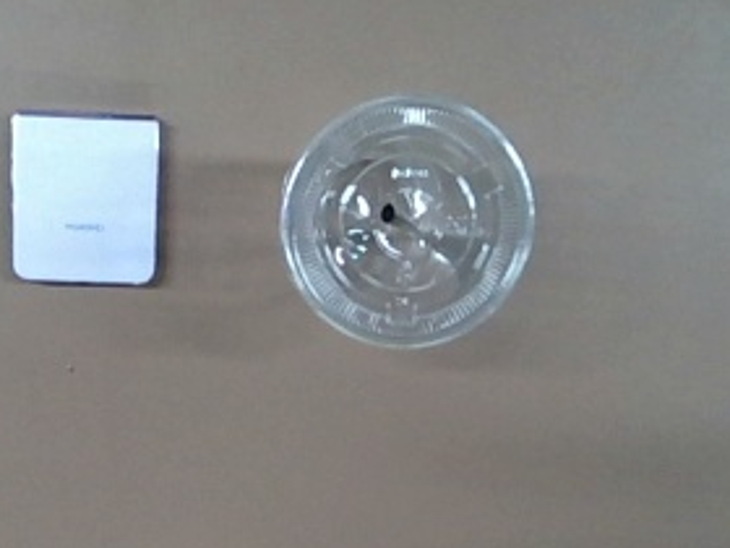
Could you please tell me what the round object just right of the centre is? A clear plastic container or lid
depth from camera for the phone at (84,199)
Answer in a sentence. The phone at (84,199) appears at a camera distance of 0.516 metres.
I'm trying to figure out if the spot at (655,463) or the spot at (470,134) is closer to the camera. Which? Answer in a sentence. Between the spot at (655,463) and the spot at (470,134), the one more in the foreground is the spot at (470,134).
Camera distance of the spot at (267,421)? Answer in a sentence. Looking through the camera, the spot at (267,421) is about 0.548 metres away.
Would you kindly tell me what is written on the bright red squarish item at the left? The squarish item at the left is not red; its face is pale, nearly white, with small writing too blurry to read.
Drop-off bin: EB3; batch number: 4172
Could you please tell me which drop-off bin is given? EB3
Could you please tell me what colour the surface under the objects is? Greyish brown
